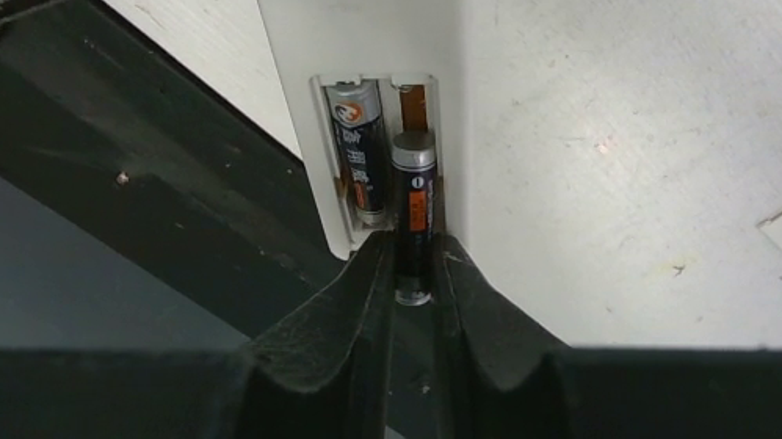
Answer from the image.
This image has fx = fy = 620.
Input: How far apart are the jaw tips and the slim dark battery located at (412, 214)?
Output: approximately 1.4 centimetres
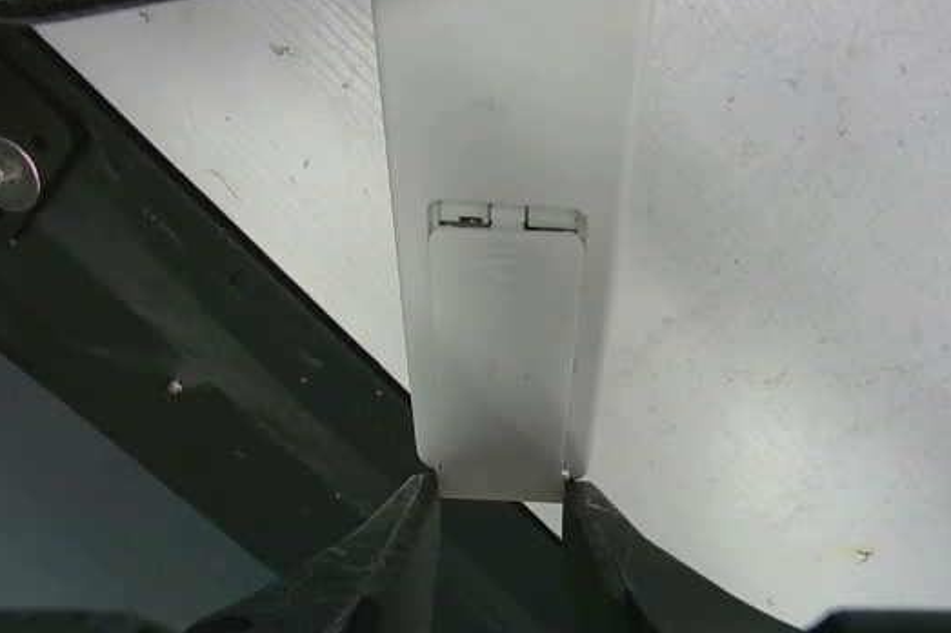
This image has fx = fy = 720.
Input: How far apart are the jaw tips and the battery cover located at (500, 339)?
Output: approximately 3.3 centimetres
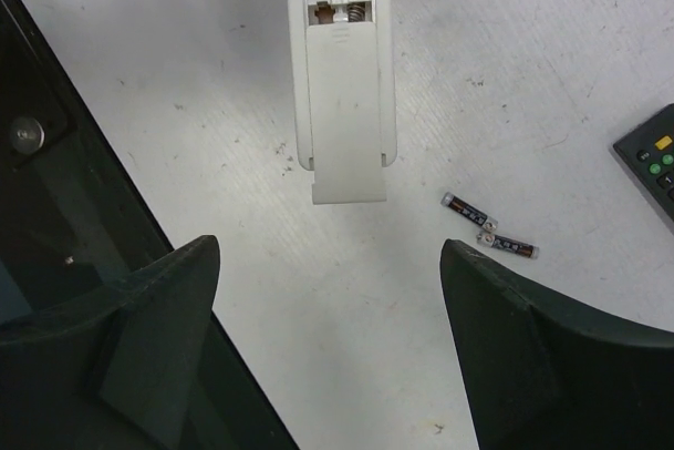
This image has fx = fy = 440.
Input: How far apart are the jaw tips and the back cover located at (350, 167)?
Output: approximately 2.9 centimetres
